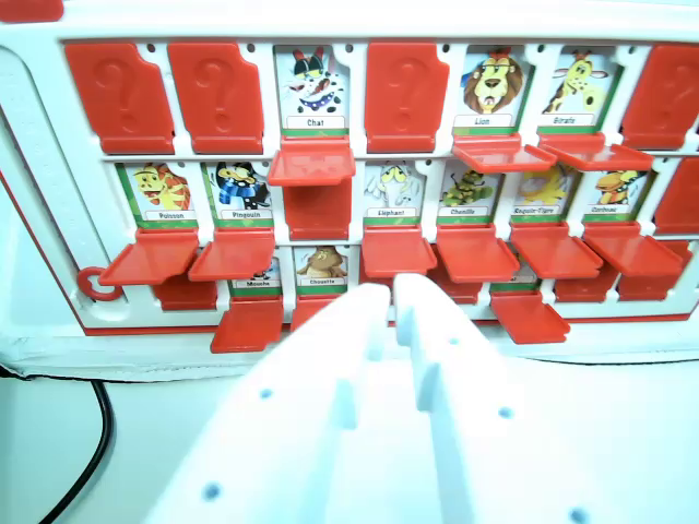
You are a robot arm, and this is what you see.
Input: Checking: how far is pixel x=607, y=61 from my camera right now? I need it in m.
Output: 0.132 m
Input: Please tell me the depth of the Elephant card as seen from the camera. I need it in m.
Output: 0.163 m
Input: How far do you reckon pixel x=457, y=83 is from the board at x=33, y=131? I need it in m.
Output: 0.151 m
Input: Determine whether pixel x=624, y=497 is positioned at a distance of less than 0.1 m from the camera. Write 1 for yes and 0 for no.
Output: 0
